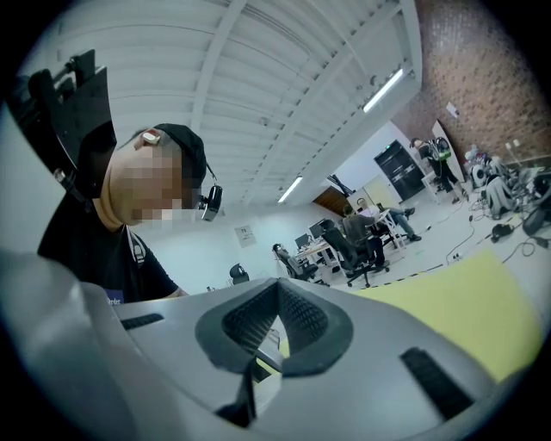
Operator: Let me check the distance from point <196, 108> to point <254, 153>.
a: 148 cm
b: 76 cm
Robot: a
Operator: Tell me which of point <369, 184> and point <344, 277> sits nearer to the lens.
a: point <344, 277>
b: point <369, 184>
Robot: a
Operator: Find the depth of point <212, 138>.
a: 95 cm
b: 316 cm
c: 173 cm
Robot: c
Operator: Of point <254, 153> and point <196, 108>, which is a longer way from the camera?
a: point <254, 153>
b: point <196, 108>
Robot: a
